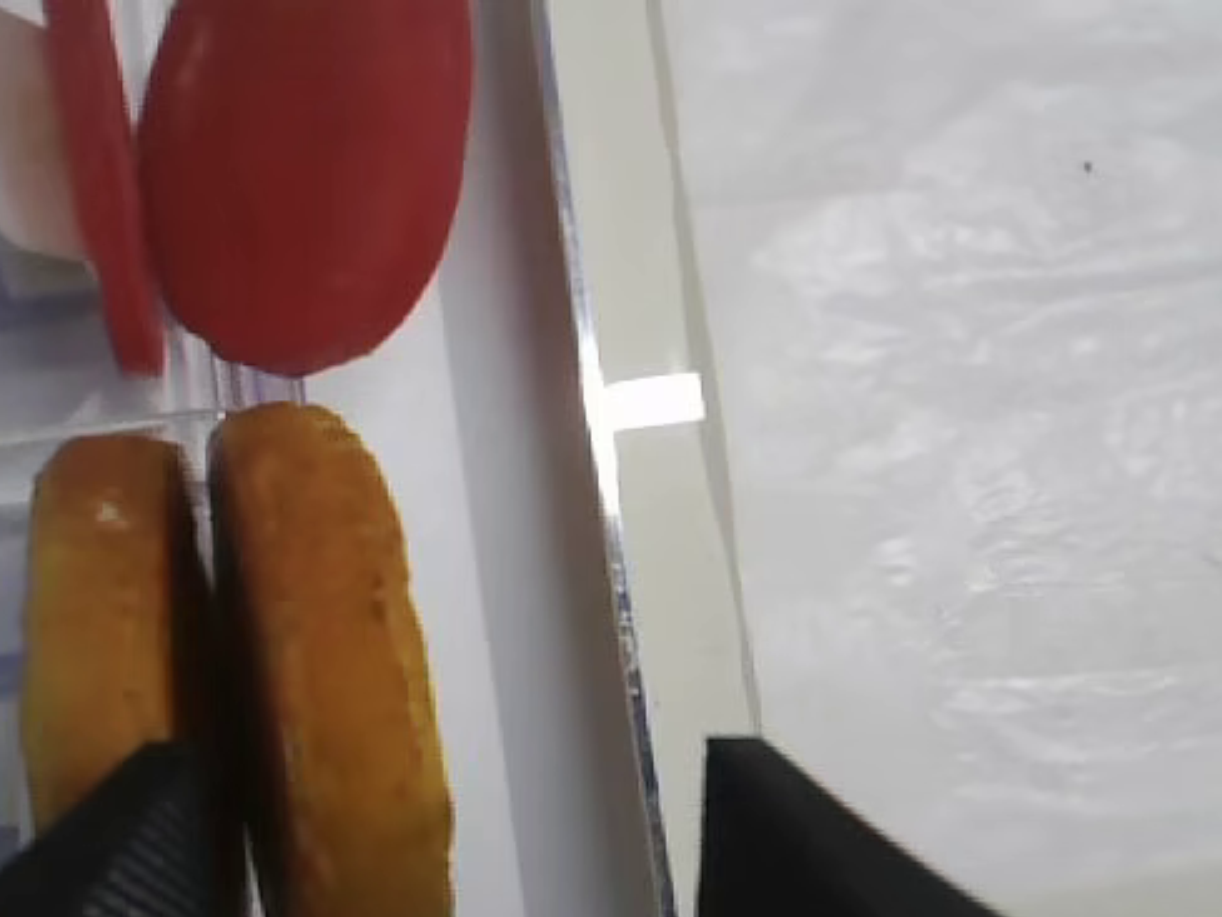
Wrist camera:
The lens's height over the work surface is 9.8 inches.
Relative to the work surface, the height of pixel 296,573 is 4.5 inches.
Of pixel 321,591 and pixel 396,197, pixel 321,591 is higher.
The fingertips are 5.0 inches off the work surface.
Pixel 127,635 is 4.0 inches above the work surface.
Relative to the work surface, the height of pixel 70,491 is 3.5 inches.
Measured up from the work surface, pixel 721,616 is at 0.0 inches.
